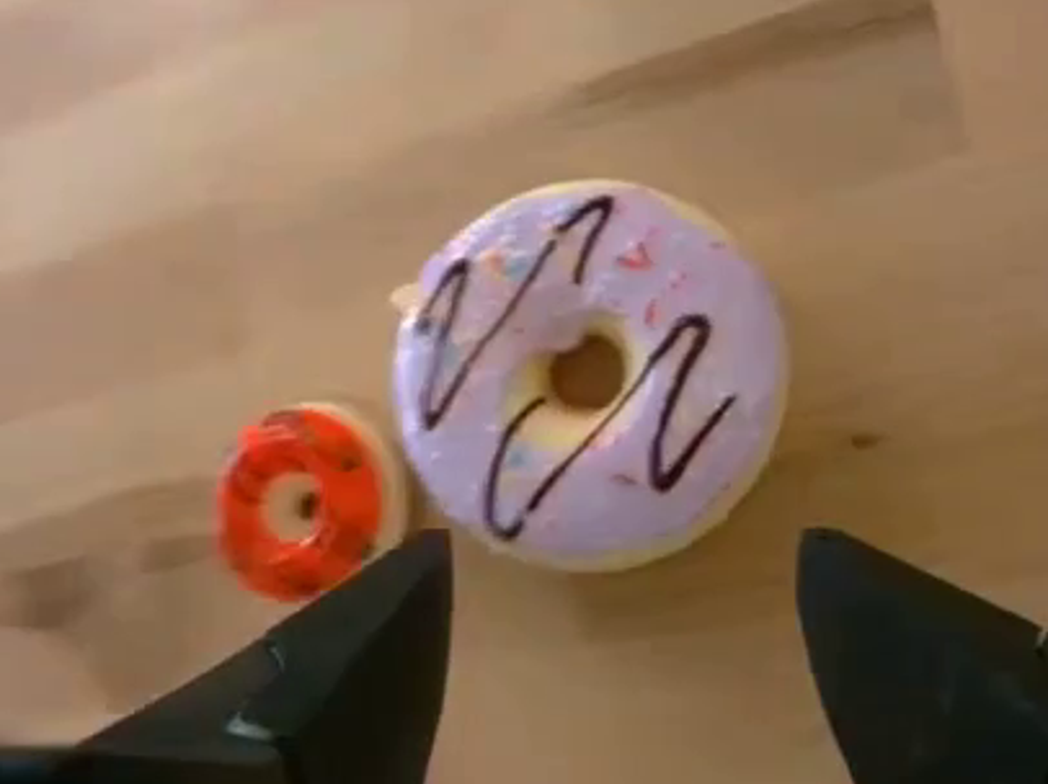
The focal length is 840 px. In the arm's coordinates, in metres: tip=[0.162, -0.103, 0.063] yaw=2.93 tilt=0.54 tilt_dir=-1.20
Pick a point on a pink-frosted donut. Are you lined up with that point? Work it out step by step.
Pink-frosted donut: at (587, 488)
Spot straight below the gripper: (723, 550)
Error right in the image: about -0.021 m
Error up in the image: about 0.013 m
Image right, in the arm's axes = (cos(yaw), sin(yaw)) = (cos(2.93), sin(2.93)) = (-0.978, 0.210)
Image up, in the arm's axes = (-sin(yaw), cos(yaw)) = (-0.210, -0.978)
Move = error right * image right + error up * image up = -0.021 * (-0.978, 0.210) + 0.013 * (-0.210, -0.978) = (0.018, -0.017) m
Goal = tip + move = (0.162, -0.103) + (0.018, -0.017) = (0.180, -0.120) m
Length of the move = sqrt(0.018^2 + (-0.017)^2) = 0.025 m
Lined up (within 0.02 m)? 0.025 >= 0.02, so no
